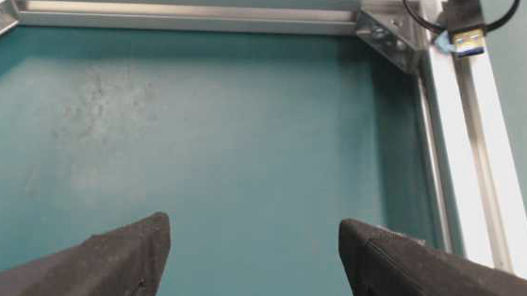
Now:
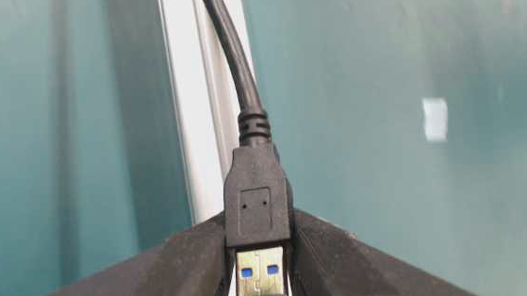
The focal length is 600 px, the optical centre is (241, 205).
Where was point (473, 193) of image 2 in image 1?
out of view
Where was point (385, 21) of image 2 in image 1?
out of view
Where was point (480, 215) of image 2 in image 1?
out of view
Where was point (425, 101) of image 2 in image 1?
out of view
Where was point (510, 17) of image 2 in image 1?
out of view
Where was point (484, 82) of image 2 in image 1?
out of view
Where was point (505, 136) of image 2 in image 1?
out of view
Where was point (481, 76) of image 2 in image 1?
out of view
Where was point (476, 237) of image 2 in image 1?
out of view
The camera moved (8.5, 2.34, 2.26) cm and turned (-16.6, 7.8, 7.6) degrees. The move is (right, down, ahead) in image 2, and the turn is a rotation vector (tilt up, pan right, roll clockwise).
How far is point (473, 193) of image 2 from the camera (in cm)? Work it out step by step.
Same point in image 1: out of view, so can't triangulate
Depth: about 25.6 cm
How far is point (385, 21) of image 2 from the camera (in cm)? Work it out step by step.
Same point in image 1: out of view, so can't triangulate
Depth: about 26.6 cm
